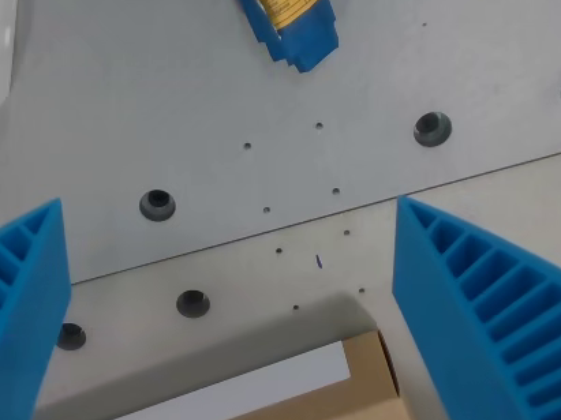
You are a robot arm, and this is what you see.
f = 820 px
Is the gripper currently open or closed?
The gripper is open.
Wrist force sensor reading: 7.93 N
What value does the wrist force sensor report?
7.93 N
Any idea how far the grey desk at (x=128, y=71) is from point (x=507, y=44)? (in centimeters)
Roughly 17.6 cm.
Point (x=247, y=105) vs point (x=168, y=379), which is nearer the lens?
Point (x=247, y=105).
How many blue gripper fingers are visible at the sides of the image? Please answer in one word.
Two
What's the depth to point (x=154, y=371)? (in centimeters)
Roughly 45.8 cm.
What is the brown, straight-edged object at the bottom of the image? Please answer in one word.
Box
Depth reading at the grey desk at (x=128, y=71)? (in centimeters)
Roughly 38.4 cm.
